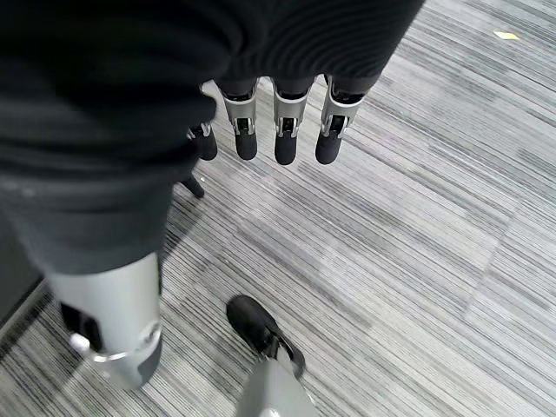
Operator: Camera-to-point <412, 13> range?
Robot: About 2.7 inches.
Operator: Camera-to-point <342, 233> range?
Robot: About 22.6 inches.
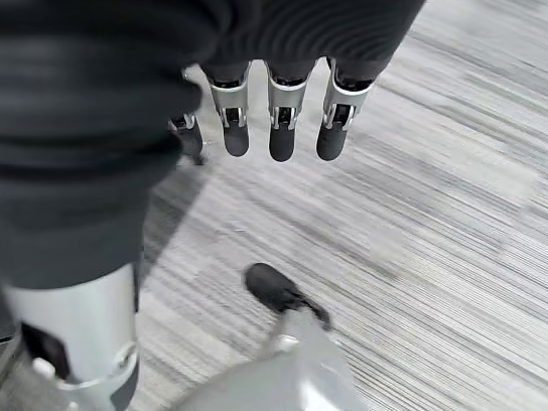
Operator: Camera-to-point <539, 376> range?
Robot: About 20.4 inches.
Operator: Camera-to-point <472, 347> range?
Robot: About 21.0 inches.
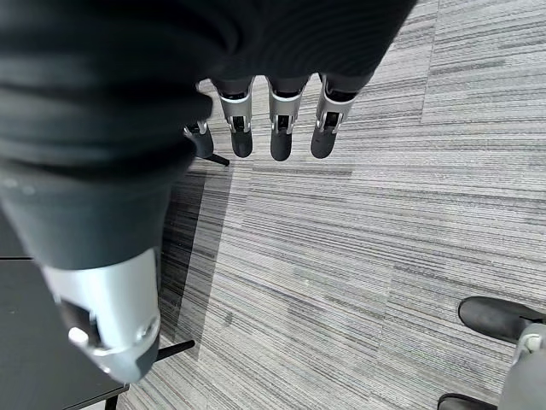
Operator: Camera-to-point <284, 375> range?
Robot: About 27.9 inches.
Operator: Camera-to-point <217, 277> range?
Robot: About 35.8 inches.
